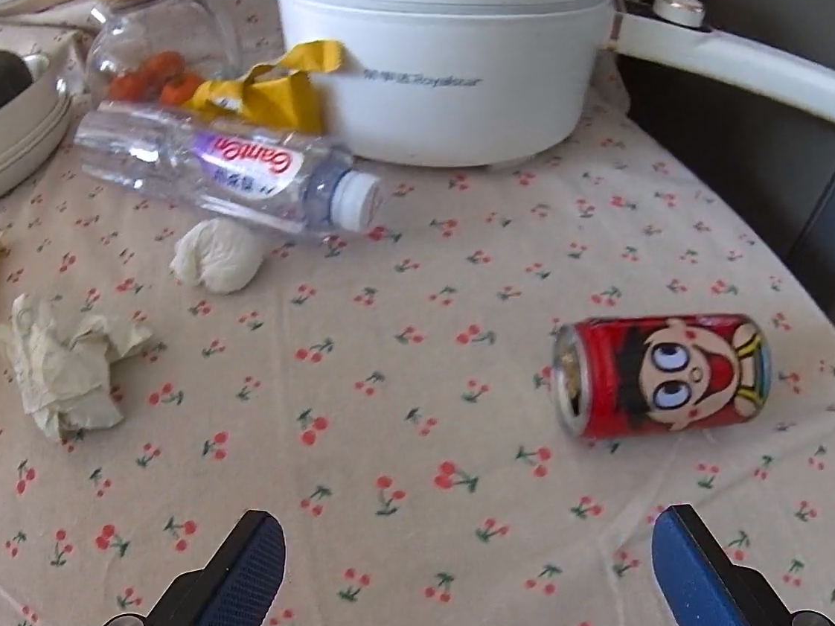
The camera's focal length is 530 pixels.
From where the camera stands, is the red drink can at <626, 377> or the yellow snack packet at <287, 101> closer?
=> The red drink can
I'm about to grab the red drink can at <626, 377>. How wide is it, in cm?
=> 4.6 centimetres
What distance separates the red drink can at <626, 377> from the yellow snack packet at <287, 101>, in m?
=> 0.242 metres
